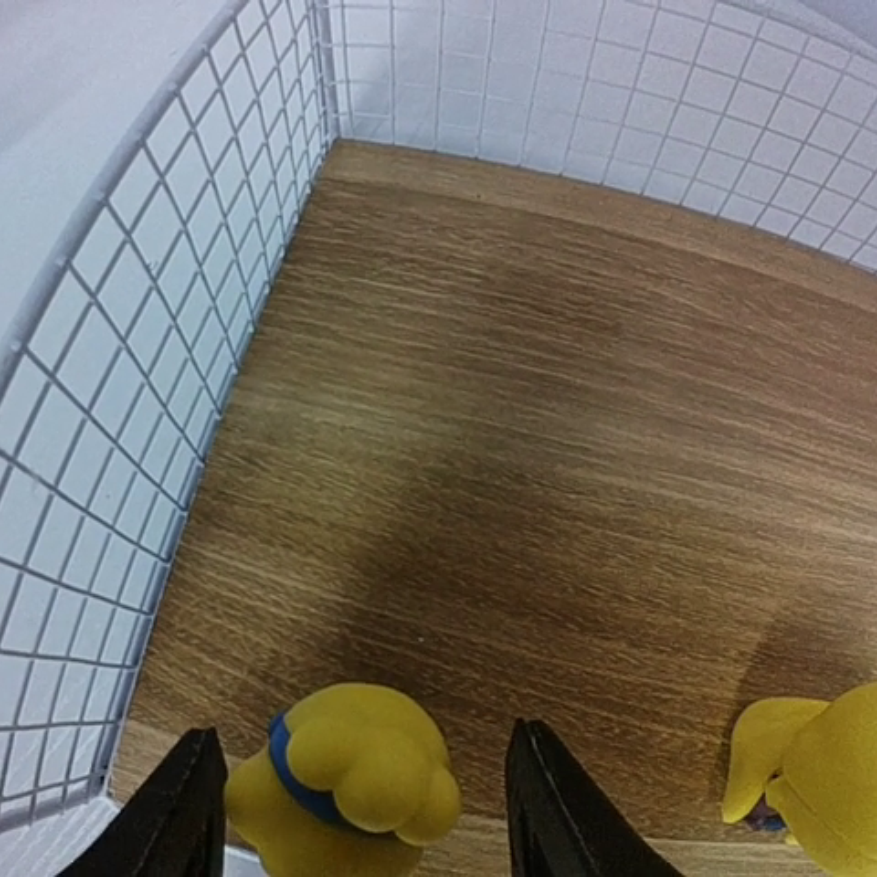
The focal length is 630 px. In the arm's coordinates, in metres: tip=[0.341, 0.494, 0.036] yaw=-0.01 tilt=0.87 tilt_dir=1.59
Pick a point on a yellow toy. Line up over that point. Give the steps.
Yellow toy: pixel (346, 784)
Going straight down, the gripper lands at: (363, 760)
Error right in the image ≈ 0.000 m
Error up in the image ≈ 0.000 m
Image right, in the arm's axes = (cos(yaw), sin(yaw)) = (cos(-0.01), sin(-0.01)) = (1.000, -0.010)
Image up, in the arm's axes = (-sin(yaw), cos(yaw)) = (0.010, 1.000)
Move = error right × image right + error up × image up = 0.000 × (1.000, -0.010) + 0.000 × (0.010, 1.000) = (0.000, 0.000) m
Target = tip + move = (0.341, 0.494) + (0.000, 0.000) = (0.341, 0.494) m
Distance to move = √(0.000² + 0.000²) = 0.000 m
Lined up already (within 0.02 m)? 0.000 < 0.02, so yes
